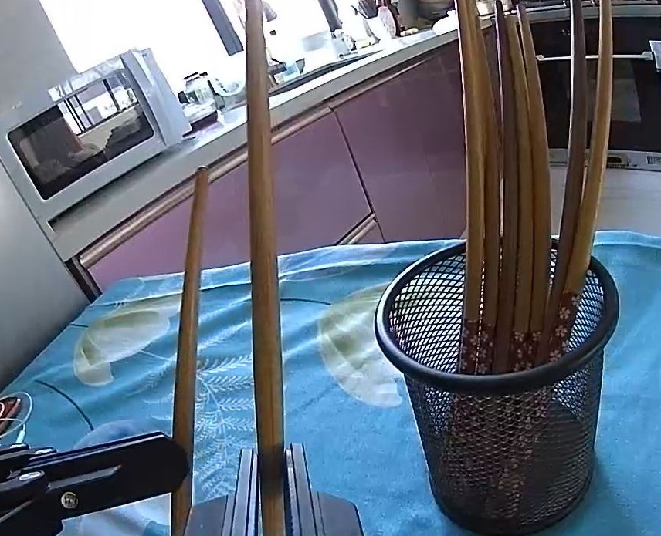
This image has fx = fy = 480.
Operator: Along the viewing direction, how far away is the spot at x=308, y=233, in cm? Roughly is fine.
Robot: about 109 cm
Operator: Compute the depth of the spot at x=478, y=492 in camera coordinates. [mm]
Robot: about 165 mm
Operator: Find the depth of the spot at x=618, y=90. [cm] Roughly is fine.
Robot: about 178 cm
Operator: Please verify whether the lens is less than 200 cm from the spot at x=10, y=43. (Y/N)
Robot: Y
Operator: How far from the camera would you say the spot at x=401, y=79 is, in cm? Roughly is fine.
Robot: about 139 cm
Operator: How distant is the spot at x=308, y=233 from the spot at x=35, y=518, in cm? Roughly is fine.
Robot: about 101 cm
